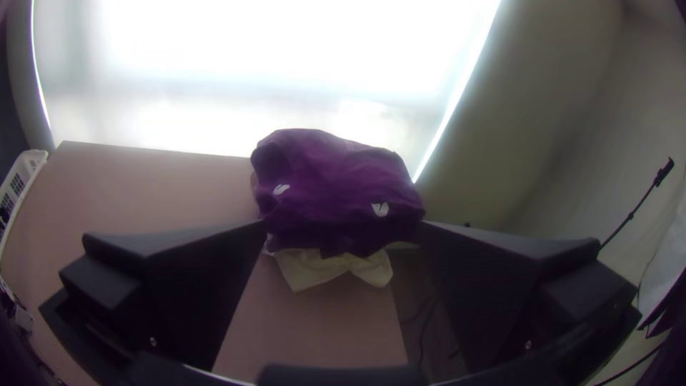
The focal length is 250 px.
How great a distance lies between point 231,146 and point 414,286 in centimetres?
131.6

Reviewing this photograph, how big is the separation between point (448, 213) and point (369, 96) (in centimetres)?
85.4

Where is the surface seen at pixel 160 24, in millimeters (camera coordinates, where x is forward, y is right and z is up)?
(472, -529, 402)

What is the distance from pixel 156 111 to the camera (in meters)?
0.65

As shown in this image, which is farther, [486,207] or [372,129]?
[486,207]

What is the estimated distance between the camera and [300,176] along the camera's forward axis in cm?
44.9

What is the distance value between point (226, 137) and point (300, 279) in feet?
1.81

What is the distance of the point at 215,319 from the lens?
0.200ft

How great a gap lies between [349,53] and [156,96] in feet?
2.09

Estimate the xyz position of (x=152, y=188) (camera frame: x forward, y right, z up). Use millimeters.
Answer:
(498, -500, -64)

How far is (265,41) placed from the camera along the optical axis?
57.9cm

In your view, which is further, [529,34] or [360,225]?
[529,34]

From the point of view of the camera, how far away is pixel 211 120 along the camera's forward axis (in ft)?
2.33

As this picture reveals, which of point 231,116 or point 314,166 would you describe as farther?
point 231,116

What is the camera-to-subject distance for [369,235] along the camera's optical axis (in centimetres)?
43.7

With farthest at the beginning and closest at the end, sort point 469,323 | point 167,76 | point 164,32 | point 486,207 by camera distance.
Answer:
point 486,207, point 167,76, point 164,32, point 469,323

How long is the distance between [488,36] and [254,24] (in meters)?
0.71

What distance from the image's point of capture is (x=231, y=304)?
7.3cm

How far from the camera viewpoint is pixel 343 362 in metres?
0.33

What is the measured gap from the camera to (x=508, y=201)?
49.96 inches

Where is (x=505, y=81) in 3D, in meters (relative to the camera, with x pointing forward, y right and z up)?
(0.735, 0.604, 0.307)

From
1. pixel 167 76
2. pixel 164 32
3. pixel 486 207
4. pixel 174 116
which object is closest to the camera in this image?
pixel 164 32

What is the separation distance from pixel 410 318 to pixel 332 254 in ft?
3.80
